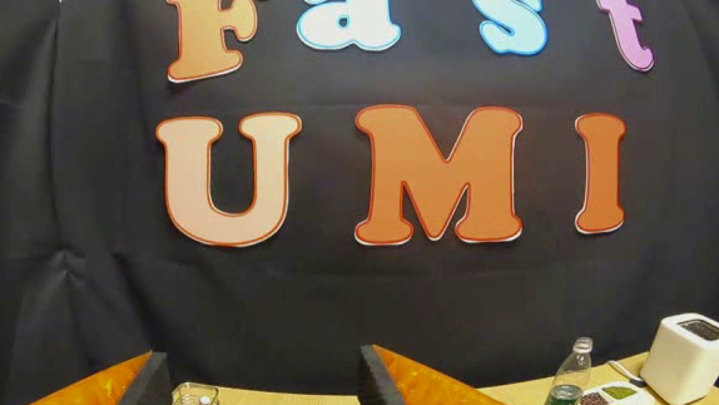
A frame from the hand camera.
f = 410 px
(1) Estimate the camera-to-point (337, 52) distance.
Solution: around 761 mm
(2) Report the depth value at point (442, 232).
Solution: around 767 mm
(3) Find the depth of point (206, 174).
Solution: around 746 mm
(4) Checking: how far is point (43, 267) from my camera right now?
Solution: around 628 mm
